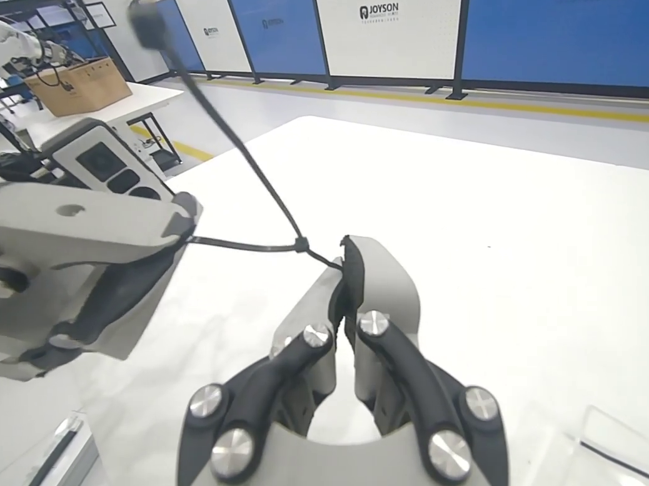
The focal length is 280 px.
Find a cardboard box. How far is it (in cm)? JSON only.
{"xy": [95, 84], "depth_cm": 120.7}
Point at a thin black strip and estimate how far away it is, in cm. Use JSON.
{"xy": [626, 465], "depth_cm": 16.2}
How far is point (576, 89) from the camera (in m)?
1.730
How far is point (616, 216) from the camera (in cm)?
29.8
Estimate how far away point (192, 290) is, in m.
0.321
